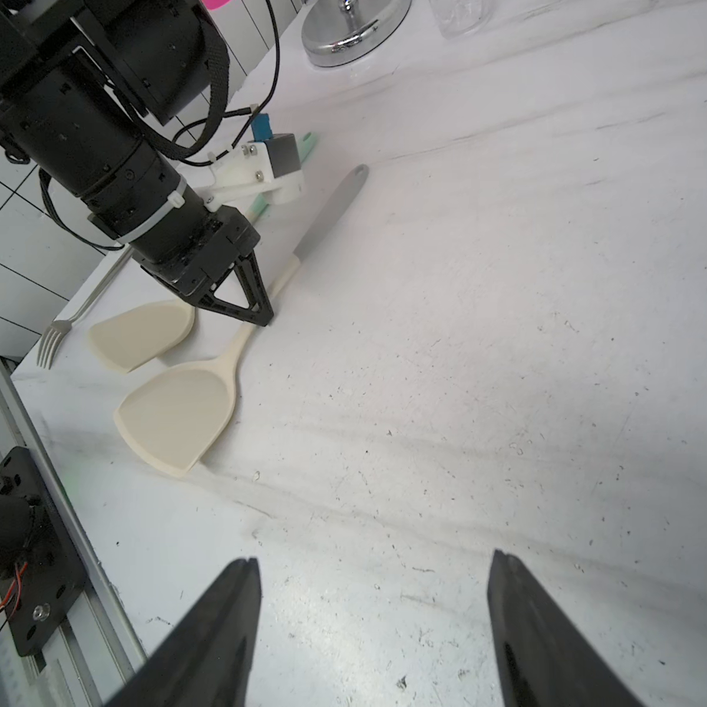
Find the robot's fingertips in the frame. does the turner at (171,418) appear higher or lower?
The turner at (171,418) is higher in the frame.
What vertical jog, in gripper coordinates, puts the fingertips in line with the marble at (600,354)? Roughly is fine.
The gripper should go 1 in down.
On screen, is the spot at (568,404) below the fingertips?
No.
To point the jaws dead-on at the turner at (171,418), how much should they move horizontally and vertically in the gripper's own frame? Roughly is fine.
The gripper should go 7 in left and 4 in down.
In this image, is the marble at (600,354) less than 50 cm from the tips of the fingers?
yes
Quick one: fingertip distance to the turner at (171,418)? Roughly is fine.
Around 12 in to the turner at (171,418).
